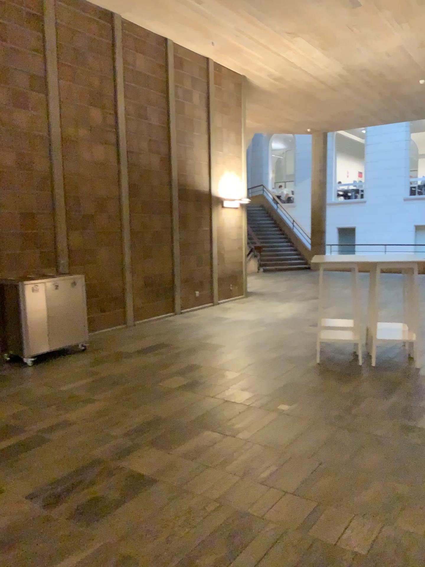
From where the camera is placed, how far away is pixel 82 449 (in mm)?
3377

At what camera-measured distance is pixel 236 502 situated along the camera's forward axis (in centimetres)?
270

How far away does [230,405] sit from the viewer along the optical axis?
415 centimetres

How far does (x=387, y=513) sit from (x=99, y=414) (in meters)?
2.40

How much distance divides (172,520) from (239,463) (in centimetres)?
72

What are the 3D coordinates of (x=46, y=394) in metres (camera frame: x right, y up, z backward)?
(-1.58, -1.07, -4.50)

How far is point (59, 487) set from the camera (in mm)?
2895

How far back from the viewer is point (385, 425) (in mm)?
3662

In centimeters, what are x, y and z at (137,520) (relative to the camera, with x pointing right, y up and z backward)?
(-41, -129, -255)

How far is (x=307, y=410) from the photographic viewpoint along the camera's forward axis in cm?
400

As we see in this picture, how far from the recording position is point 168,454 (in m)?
3.29

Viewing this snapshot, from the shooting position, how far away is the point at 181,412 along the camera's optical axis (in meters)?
4.03

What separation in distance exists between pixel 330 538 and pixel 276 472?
0.67 meters

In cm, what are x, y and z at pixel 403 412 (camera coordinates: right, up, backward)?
(156, -107, -391)

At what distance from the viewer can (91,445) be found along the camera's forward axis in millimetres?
3443
